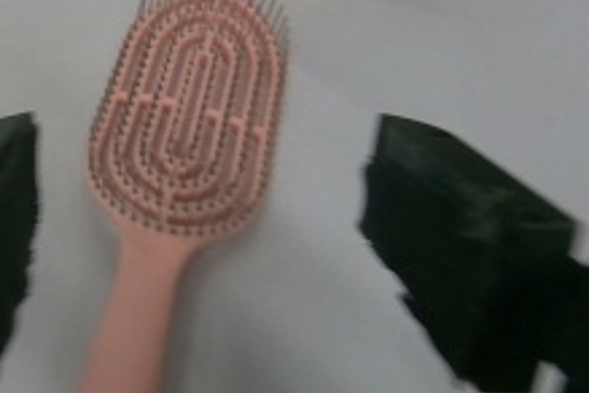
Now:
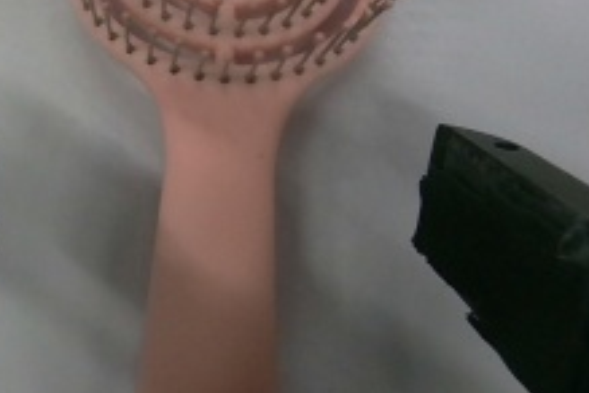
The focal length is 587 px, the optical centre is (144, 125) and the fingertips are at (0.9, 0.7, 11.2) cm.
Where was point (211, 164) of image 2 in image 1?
[144, 272]
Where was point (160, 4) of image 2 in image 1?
[132, 184]
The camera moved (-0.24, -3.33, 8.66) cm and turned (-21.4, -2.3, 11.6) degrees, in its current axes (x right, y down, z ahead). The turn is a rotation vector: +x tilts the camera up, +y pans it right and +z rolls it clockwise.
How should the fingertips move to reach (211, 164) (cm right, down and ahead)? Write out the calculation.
Match in image 1: (144, 272)
Lens distortion: small
Without the rotation = (144, 272) rotated by (21.4, 2.3, -11.6) degrees = (174, 46)
Parallax in y = 46 − 164 = -118 px
Pixels from centre = 46 − 125 = -79 px
Depth = (focal length × move down − pixels from centre × move ahead) / parallax = (587 × (-3.33) − (-79) × 8.66) / (-118) = (-1954.71 − (-684.14)) / (-118) = -1270.57 / (-118) = 10.8 cm
Right of the camera = (x − centre x) × depth / focal length = (211 − 144) × 10.8 / 587 = 1.2 cm
Down from the camera = (y − centre y) × depth / focal length = (164 − 125) × 10.8 / 587 = 0.7 cm
Offset = (right, down, depth) − fingertips = (1.2, 0.7, 10.8) − (0.9, 0.7, 11.2) = (0.3, 0.0, -0.4) cm
Would the fingertips close on that exact spot? yes
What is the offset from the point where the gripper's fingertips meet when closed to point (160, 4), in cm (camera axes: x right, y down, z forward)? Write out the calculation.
Match in image 1: (132, 184)
Lens distortion: small
Without the rotation = (132, 184) rotated by (21.4, 2.3, -11.6) degrees = (145, -39)
Parallax in y = -39 − 4 = -43 px
Pixels from centre = -39 − 125 = -164 px
Depth = (focal length × move down − pixels from centre × move ahead) / parallax = (587 × (-3.33) − (-164) × 8.66) / (-43) = (-1954.71 − (-1420.24)) / (-43) = -534.47 / (-43) = 12.4 cm
Right of the camera = (x − centre x) × depth / focal length = (160 − 144) × 12.4 / 587 = 0.3 cm
Down from the camera = (y − centre y) × depth / focal length = (4 − 125) × 12.4 / 587 = -2.6 cm
Offset = (right, down, depth) − fingertips = (0.3, -2.6, 12.4) − (0.9, 0.7, 11.2) = (-0.6, -3.3, 1.2) cm
Would the fingertips close on that exact spot? no
